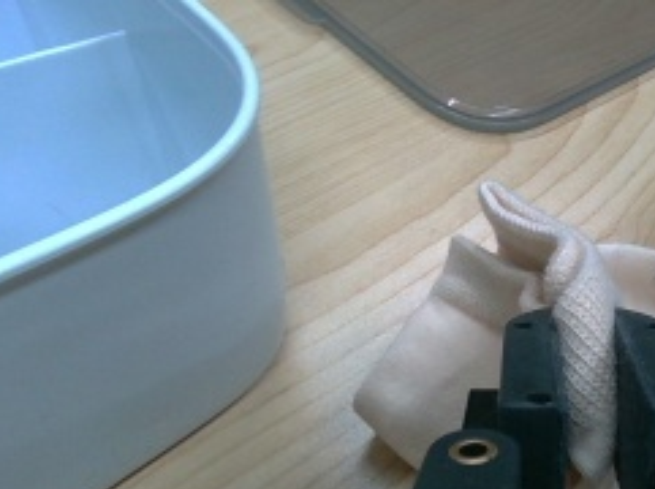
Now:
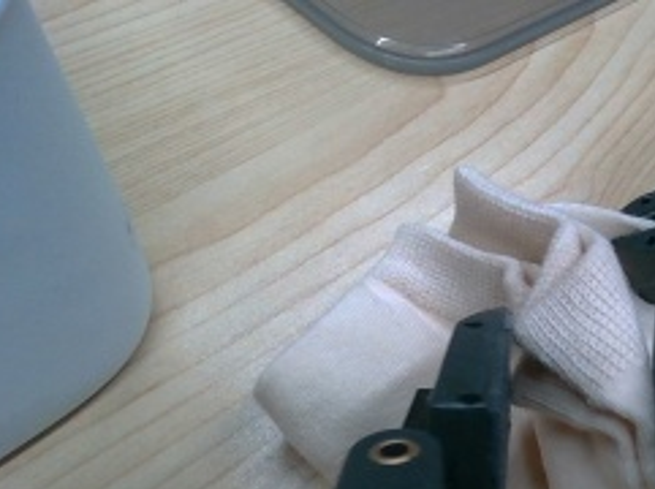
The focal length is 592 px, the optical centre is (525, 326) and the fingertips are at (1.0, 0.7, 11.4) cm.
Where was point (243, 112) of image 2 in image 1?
[345, 164]
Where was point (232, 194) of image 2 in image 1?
[339, 233]
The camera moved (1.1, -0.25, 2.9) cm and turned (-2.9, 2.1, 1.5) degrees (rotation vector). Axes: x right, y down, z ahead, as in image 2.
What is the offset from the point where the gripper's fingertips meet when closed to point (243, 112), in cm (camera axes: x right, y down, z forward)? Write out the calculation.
In image 1: (345, 164)
Lens distortion: small
Without the rotation = (345, 164) rotated by (2.9, -2.1, -1.5) degrees = (313, 134)
Shift in x = 313 - 243 = 70 px
Pixels from centre = 313 - 525 = -212 px
Depth = (focal length · move right - pixels from centre · move ahead) / shift = (592 · 1.1 - (-212) · 2.9) / 70 = (651.2 - (-614.8)) / 70 = 1266 / 70 = 18.1 cm
Right of the camera = (x - centre x) · depth / focal length = (243 - 525) · 18.1 / 592 = -8.6 cm
Down from the camera = (y - centre y) · depth / focal length = (112 - 326) · 18.1 / 592 = -6.5 cm
From the fingertips = (right, down, depth) - fingertips = (-8.6, -6.5, 18.1) - (1.0, 0.7, 11.4) = (-9.6, -7.2, 6.7) cm
Between the fingers? no
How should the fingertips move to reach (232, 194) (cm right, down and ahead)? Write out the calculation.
In image 1: (339, 233)
Lens distortion: small
Without the rotation = (339, 233) rotated by (2.9, -2.1, -1.5) degrees = (310, 206)
Shift in x = 310 - 232 = 78 px
Pixels from centre = 310 - 525 = -215 px
Depth = (focal length · move right - pixels from centre · move ahead) / shift = (592 · 1.1 - (-215) · 2.9) / 78 = (651.2 - (-623.5)) / 78 = 1274.7 / 78 = 16.3 cm
Right of the camera = (x - centre x) · depth / focal length = (232 - 525) · 16.3 / 592 = -8.1 cm
Down from the camera = (y - centre y) · depth / focal length = (194 - 326) · 16.3 / 592 = -3.6 cm
From the fingertips = (right, down, depth) - fingertips = (-8.1, -3.6, 16.3) - (1.0, 0.7, 11.4) = (-9.1, -4.3, 4.9) cm
Between the fingers? no
